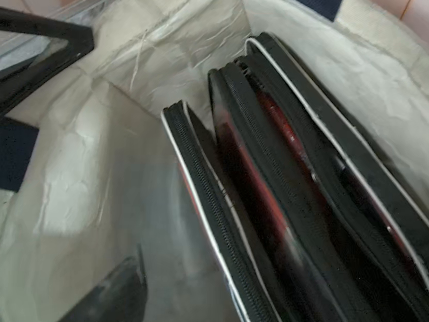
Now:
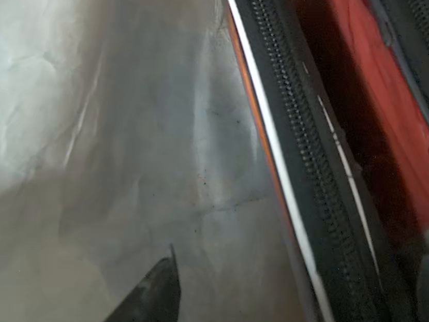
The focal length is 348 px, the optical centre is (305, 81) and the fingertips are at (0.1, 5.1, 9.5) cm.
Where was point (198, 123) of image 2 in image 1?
[172, 223]
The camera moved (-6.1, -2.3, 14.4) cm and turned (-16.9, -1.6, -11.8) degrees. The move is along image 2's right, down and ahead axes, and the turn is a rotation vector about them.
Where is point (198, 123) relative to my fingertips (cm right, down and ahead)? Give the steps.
Same point in image 1: (172, 223)
Lens distortion: small, but non-square pixels can throw off triangulation
Depth ≈ 22.1 cm
Right of the camera ≈ -6.8 cm
Down from the camera ≈ 2.5 cm
From the fingertips = (right, down, depth) − fingertips = (-6.8, 2.5, 22.1) − (0.1, 5.1, 9.5) = (-6.9, -2.6, 12.6) cm
Would the fingertips close on that exact spot? no
